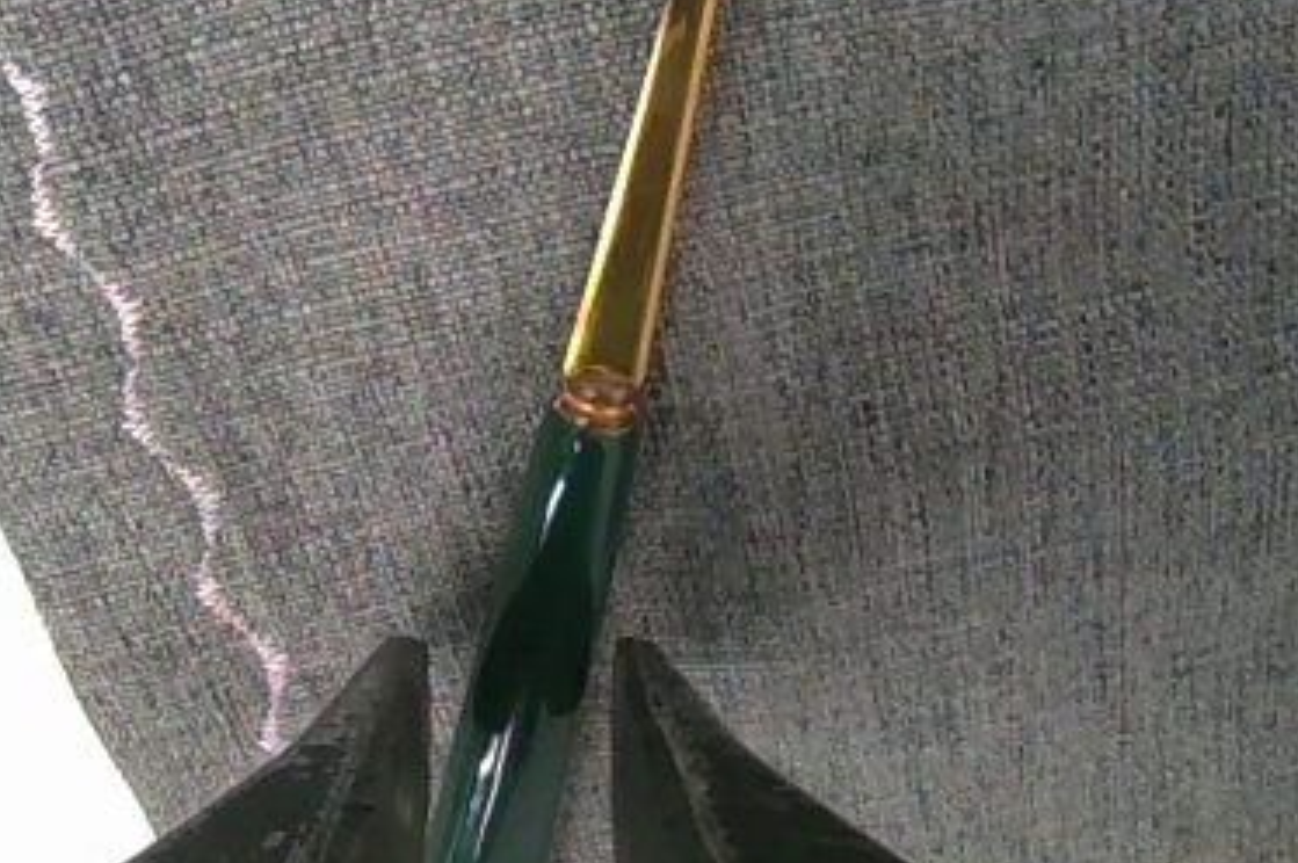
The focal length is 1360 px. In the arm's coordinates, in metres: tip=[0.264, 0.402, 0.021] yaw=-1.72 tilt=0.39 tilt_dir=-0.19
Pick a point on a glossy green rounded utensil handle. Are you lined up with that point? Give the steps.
Glossy green rounded utensil handle: pixel (502, 777)
Spot straight below the gripper: (516, 662)
Offset right in the image ~ -0.002 m
Offset up in the image ~ -0.013 m
Image right, in the arm's axes = (cos(yaw), sin(yaw)) = (cos(-1.72), sin(-1.72)) = (-0.149, -0.989)
Image up, in the arm's axes = (-sin(yaw), cos(yaw)) = (0.989, -0.149)
Move = offset right * image right + offset up * image up = -0.002 * (-0.149, -0.989) + (-0.013) * (0.989, -0.149) = (-0.013, 0.004) m
Goal = tip + move = (0.264, 0.402) + (-0.013, 0.004) = (0.251, 0.406) m
Length of the move = sqrt((-0.013)**2 + 0.004**2) = 0.014 m
Lined up (within 0.02 m)? 0.014 < 0.02, so yes
